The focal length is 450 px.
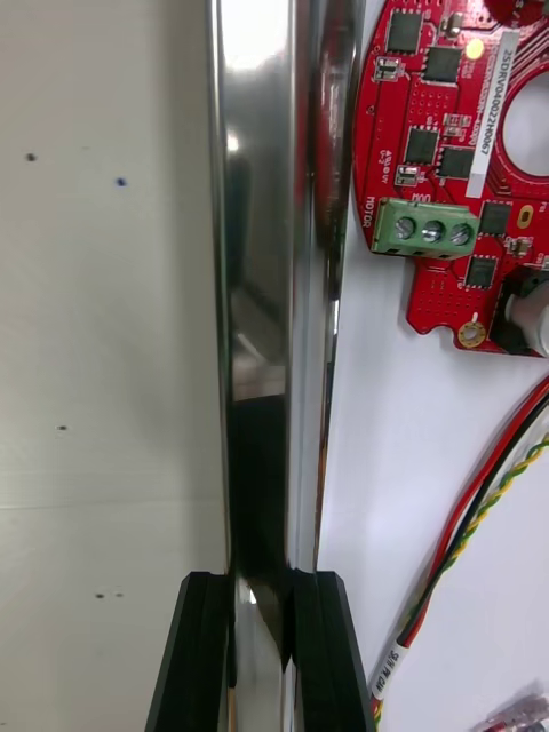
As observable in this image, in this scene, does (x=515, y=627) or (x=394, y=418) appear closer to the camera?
(x=394, y=418)

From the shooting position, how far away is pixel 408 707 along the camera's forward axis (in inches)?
7.09

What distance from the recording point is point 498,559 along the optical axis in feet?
0.508

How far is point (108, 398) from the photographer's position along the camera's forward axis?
0.123 meters

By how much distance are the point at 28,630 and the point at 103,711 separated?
48mm

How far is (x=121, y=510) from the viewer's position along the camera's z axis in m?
0.135

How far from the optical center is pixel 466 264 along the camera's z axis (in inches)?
4.59

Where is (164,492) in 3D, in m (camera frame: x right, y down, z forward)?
(-0.030, 0.038, 0.134)

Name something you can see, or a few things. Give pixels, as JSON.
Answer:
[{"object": "circuit board", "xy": [447, 149]}]

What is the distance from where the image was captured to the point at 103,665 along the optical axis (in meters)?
0.157

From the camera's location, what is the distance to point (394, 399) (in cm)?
12.9

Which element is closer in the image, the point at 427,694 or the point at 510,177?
the point at 510,177

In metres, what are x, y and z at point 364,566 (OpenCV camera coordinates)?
(0.033, 0.067, 0.151)

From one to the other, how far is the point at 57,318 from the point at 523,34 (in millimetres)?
128

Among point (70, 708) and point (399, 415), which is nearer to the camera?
point (399, 415)

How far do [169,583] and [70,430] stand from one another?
0.201ft

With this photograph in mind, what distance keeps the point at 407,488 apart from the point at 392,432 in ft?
0.070

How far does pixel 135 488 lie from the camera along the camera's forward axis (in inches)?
5.23
